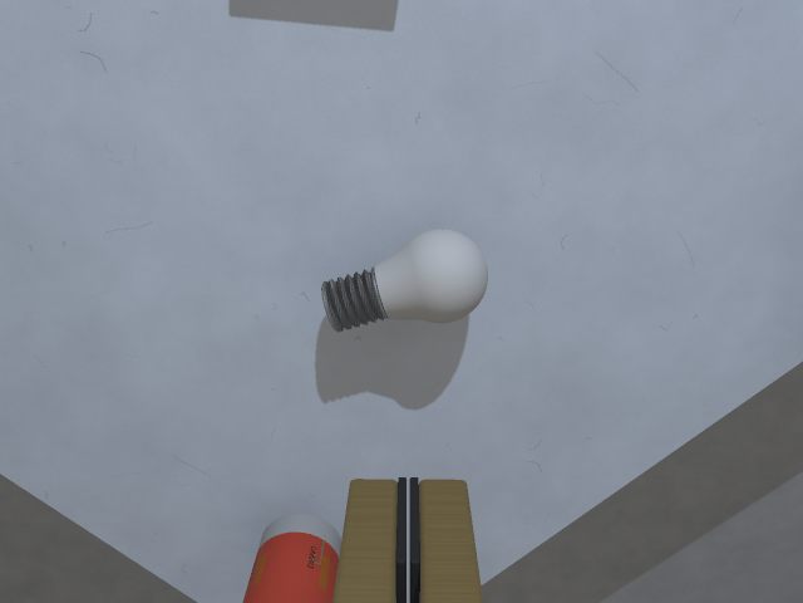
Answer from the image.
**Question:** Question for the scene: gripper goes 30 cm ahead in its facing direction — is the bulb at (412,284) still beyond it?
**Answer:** No.

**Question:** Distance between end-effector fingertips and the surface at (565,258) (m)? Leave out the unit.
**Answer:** 0.196

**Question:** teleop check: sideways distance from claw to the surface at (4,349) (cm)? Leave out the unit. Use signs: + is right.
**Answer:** -21.3

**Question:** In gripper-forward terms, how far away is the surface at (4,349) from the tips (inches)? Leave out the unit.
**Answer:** 6.8

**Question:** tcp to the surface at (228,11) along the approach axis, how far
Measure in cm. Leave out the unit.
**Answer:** 17.8

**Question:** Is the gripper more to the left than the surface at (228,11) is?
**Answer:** No.

